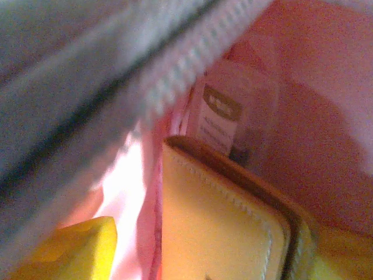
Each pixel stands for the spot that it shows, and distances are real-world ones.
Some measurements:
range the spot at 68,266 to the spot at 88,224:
2.3cm
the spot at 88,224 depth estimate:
8.2cm
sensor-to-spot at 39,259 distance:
6.4cm
